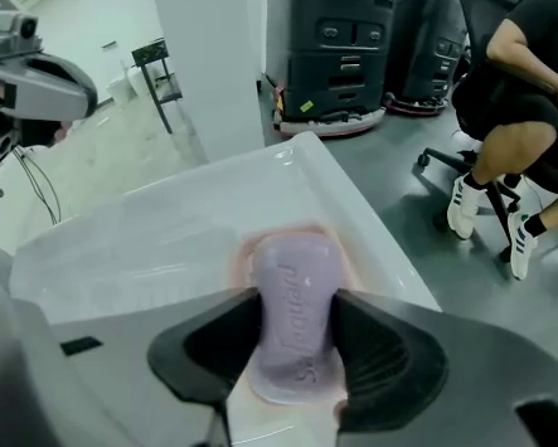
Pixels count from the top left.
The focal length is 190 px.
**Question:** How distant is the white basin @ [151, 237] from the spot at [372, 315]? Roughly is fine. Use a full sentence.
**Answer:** The white basin @ [151, 237] lies at a distance from the spot at [372, 315] of about 213 mm.

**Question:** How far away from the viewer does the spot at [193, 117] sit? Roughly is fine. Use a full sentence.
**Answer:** The spot at [193, 117] lies at roughly 568 mm from the camera.

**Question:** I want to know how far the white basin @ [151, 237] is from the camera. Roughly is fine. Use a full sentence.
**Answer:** Along the camera's viewing axis, the white basin @ [151, 237] is 190 mm out.

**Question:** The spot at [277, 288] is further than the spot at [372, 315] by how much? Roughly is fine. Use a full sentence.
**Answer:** Subtracting the depth of the spot at [372, 315] from that of the spot at [277, 288] gives 29 mm.

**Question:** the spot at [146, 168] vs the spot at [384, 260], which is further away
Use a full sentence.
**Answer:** Between the spot at [146, 168] and the spot at [384, 260], the object deeper in the scene is the spot at [146, 168].

